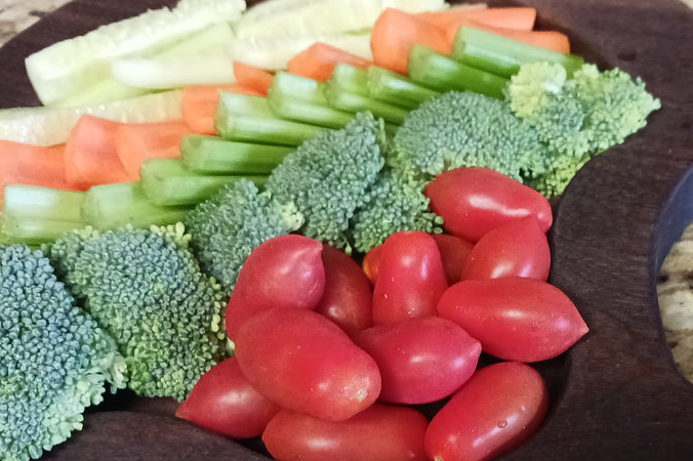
Operator: Distance from the broccoli floret at pixel (x=1, y=358) to the cherry tomato at pixel (x=352, y=443) in inches? Digits only.
Robot: 3.0
Operator: Distance from the celery stick at pixel (x=503, y=51) to pixel (x=678, y=145) in inches? Digits only.
Robot: 2.0
Operator: Distance from pixel (x=434, y=53) to pixel (x=535, y=107) in inches? Digits only.
Robot: 1.3
Operator: In terms of distance from the camera, does the cherry tomato at pixel (x=352, y=443) exceed the celery stick at pixel (x=503, y=51)?
Robot: no
Operator: Depth estimate for the broccoli floret at pixel (x=1, y=358), please. Give it in inches. Digits only.
Robot: 13.3
Operator: Depth of pixel (x=535, y=107) from the viewer in inches? Digits only.
Robot: 15.5
Operator: What's the z-distance of pixel (x=434, y=53) from the camera in inches? Digits only.
Robot: 16.0
